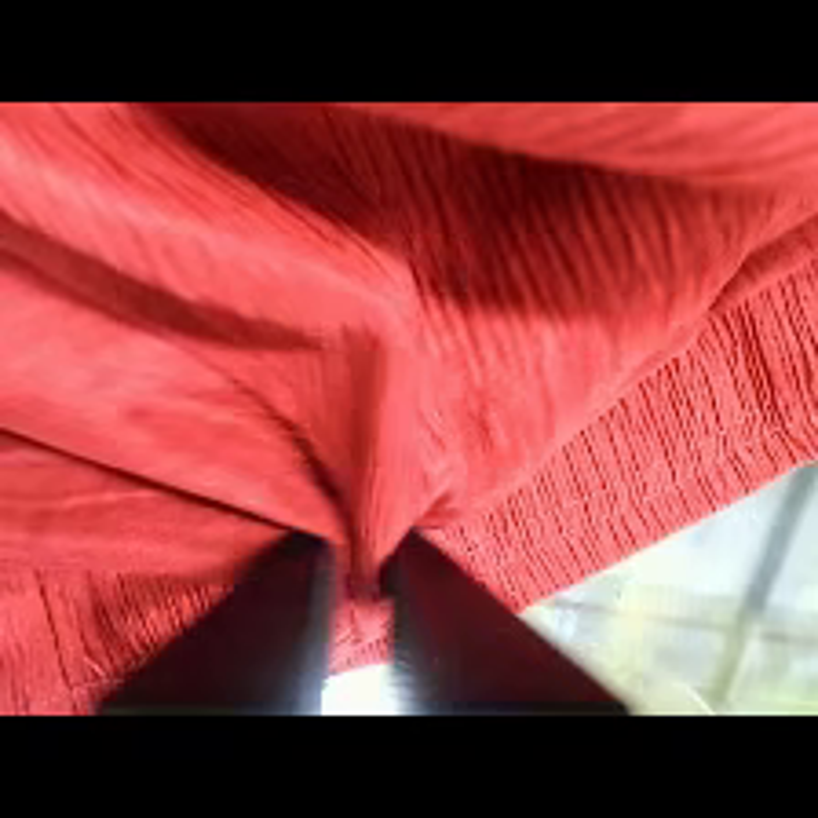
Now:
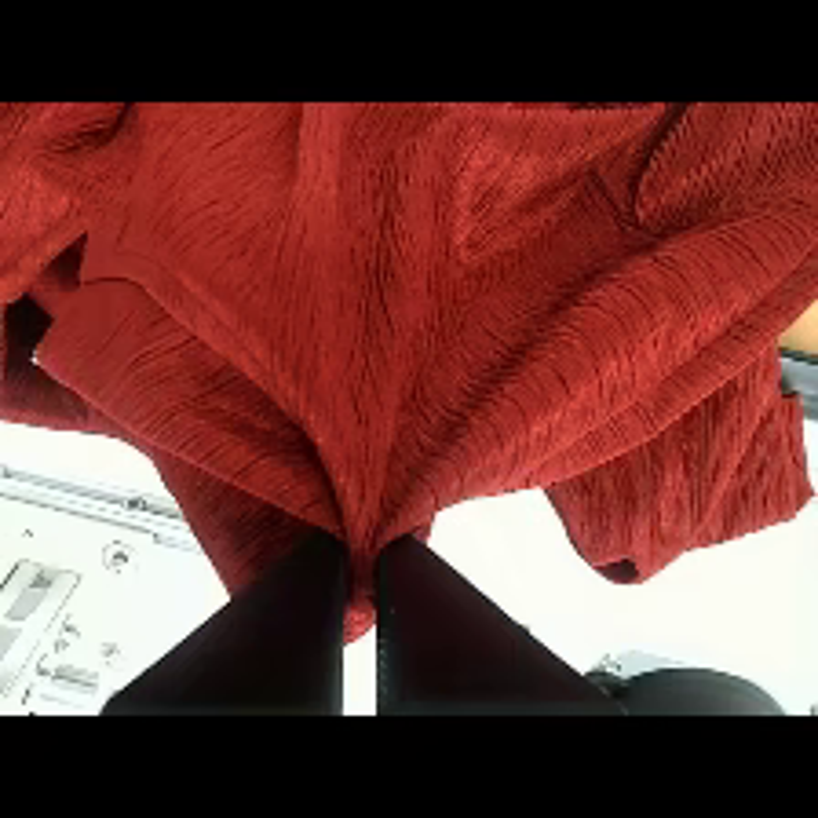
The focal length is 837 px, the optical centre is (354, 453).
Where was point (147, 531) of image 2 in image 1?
out of view
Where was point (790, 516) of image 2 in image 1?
out of view
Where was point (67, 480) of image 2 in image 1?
out of view
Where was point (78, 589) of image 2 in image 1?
out of view
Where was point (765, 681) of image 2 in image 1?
out of view
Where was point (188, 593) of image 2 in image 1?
out of view
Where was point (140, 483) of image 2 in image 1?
out of view
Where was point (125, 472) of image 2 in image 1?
out of view
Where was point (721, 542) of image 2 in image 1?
out of view
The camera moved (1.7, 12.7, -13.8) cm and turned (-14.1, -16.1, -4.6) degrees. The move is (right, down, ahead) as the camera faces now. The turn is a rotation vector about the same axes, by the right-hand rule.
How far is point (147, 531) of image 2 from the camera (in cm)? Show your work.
In image 1: out of view, so can't triangulate
Depth by eye ~ 41.1 cm
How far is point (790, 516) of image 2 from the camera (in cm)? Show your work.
In image 1: out of view, so can't triangulate
Depth by eye ~ 35.5 cm
